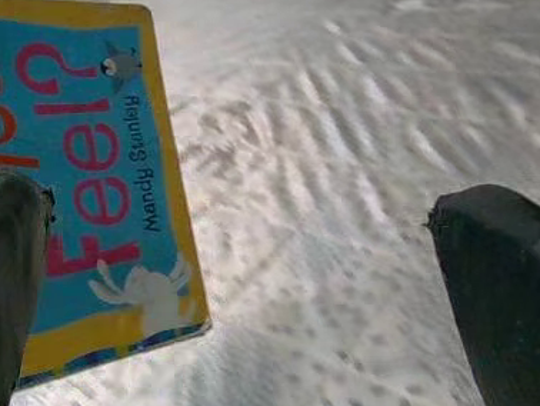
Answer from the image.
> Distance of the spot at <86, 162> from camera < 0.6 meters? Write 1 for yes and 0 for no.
1
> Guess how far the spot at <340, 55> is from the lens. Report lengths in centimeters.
73.6
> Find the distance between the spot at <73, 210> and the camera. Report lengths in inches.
9.7
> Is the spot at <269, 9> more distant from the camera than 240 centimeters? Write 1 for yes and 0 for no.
0
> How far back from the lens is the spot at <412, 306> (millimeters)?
378
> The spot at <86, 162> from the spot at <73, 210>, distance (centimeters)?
2.3
